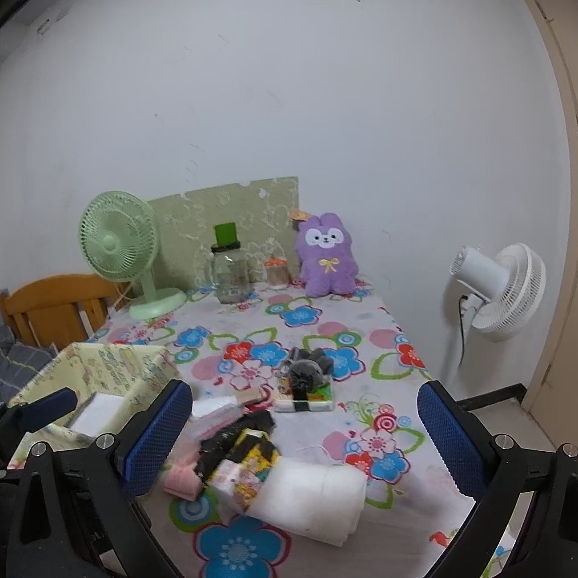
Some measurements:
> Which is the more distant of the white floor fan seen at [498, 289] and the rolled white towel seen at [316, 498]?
the white floor fan
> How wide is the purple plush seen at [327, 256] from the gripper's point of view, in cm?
12.5 cm
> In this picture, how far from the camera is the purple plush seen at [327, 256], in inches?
24.3 in
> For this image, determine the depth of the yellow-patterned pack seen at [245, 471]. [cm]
19.3 cm
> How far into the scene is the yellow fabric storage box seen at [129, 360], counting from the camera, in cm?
29.3 cm
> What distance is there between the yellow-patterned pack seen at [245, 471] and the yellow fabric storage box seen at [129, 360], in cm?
21.2 cm
